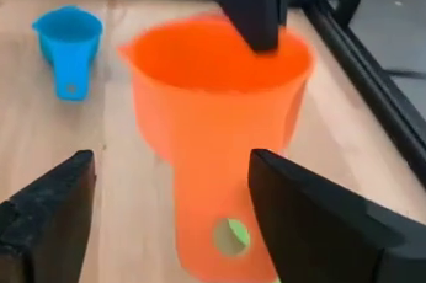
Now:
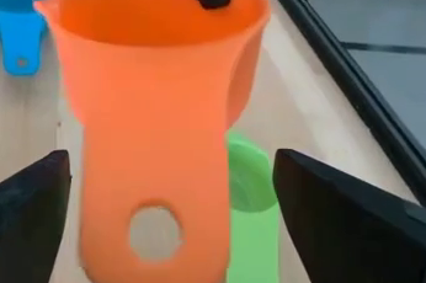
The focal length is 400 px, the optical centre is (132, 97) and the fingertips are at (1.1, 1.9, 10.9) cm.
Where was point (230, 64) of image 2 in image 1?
[285, 109]
